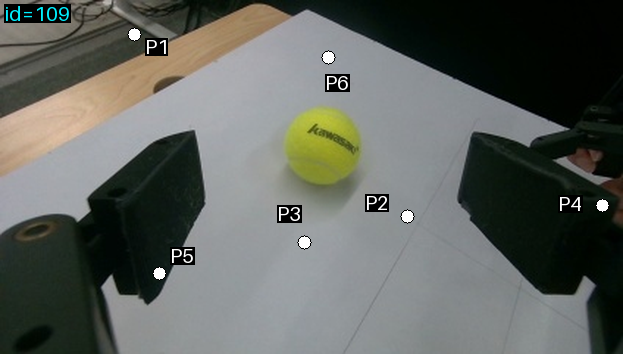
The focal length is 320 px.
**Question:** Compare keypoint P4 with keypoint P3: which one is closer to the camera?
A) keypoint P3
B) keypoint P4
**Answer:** B

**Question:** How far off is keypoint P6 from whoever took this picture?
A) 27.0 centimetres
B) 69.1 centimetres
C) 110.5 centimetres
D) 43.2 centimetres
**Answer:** D

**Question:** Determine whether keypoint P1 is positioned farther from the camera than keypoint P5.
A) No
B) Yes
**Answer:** B

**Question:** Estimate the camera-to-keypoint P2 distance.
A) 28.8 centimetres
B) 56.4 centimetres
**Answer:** A

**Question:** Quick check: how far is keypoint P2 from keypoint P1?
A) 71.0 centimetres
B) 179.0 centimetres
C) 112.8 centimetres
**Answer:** B

